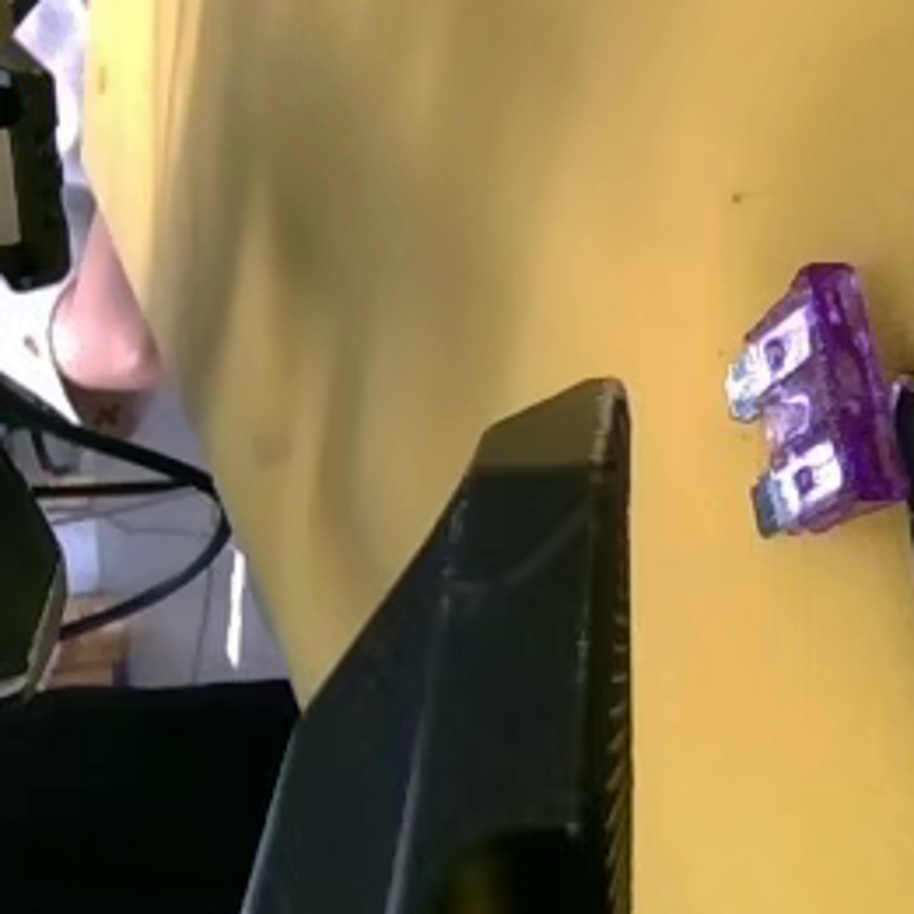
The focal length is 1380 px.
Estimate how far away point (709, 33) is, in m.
0.121
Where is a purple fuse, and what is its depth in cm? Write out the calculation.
Location: (814, 397)
Edges: (788, 292), (841, 520)
Apparent size = √((841 - 788)² + (520 - 292)²) = 234 px
Real size ≈ 1.8 cm
Depth = focal length · real size / apparent size = 1380 · 1.8 / 234 = 10.6 cm
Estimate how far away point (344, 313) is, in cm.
22.0
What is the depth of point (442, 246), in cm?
17.8
